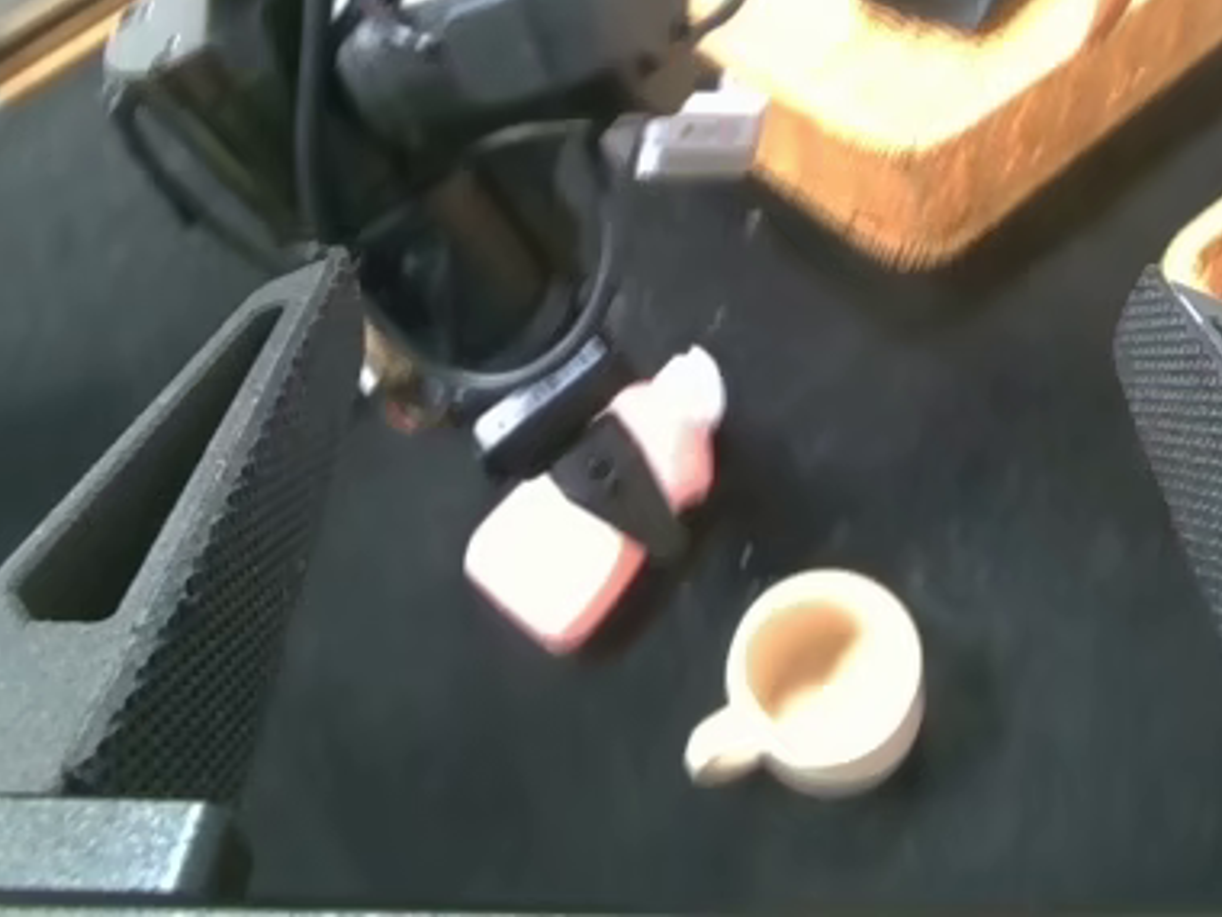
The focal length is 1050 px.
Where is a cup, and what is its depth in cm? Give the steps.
Position in the image: (821, 709)
Endpoints: (726, 672), (921, 693)
Apparent size = sqrt((921 - 726)^2 + (693 - 672)^2) = 196 px
Real size: about 5.8 cm
Distance from the camera = focal length * real size / apparent size = 1050 * 5.8 / 196 = 31.1 cm
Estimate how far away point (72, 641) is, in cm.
7.7
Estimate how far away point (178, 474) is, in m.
0.096
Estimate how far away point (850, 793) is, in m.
0.319
